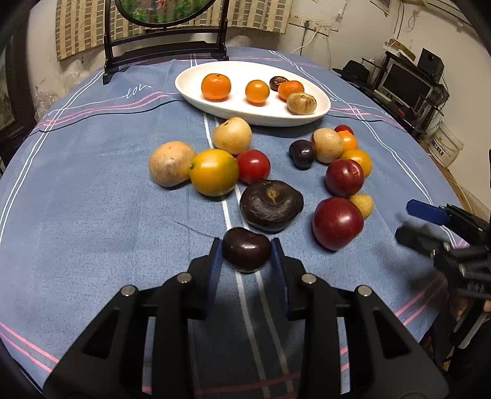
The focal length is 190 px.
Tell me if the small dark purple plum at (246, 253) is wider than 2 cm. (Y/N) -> Y.
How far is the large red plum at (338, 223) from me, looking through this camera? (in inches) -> 4.7 in.
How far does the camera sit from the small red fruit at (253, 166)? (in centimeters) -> 15.5 cm.
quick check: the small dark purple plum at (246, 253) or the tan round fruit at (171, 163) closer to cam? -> The small dark purple plum.
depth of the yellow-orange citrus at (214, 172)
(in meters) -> 0.136 m.
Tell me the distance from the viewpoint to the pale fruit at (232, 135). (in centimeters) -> 17.2 cm.
